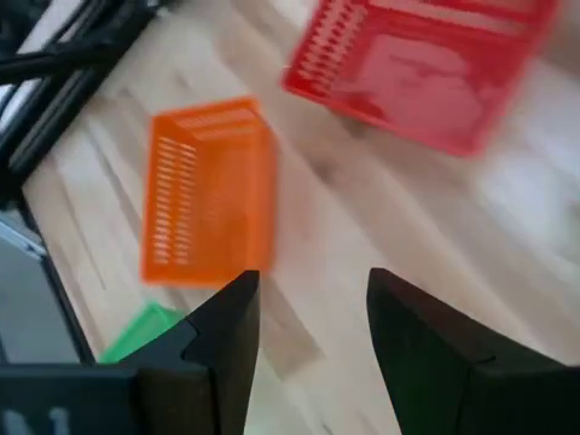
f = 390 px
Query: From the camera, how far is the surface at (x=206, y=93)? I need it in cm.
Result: about 41.3 cm
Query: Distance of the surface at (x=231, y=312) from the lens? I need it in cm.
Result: about 7.7 cm
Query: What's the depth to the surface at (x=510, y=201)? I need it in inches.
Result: about 11.0 in
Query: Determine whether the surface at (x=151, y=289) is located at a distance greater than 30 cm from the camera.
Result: yes
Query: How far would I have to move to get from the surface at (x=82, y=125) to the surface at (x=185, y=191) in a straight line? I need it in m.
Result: about 0.217 m
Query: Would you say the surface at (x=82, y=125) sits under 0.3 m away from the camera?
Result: no
